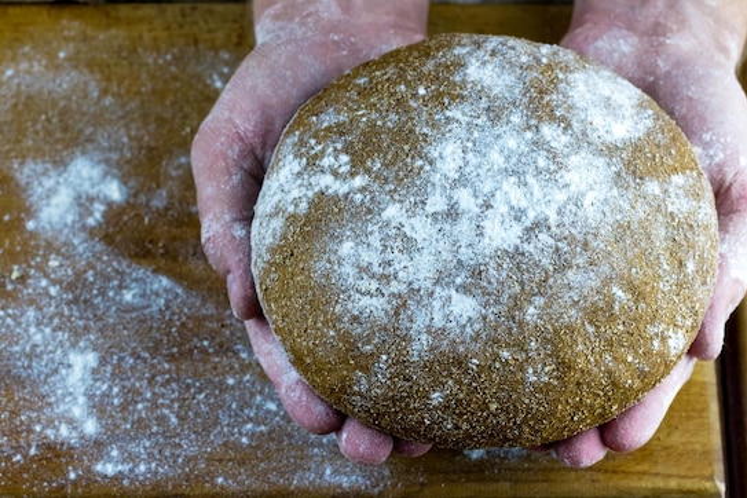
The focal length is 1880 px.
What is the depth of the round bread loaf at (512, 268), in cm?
81.8
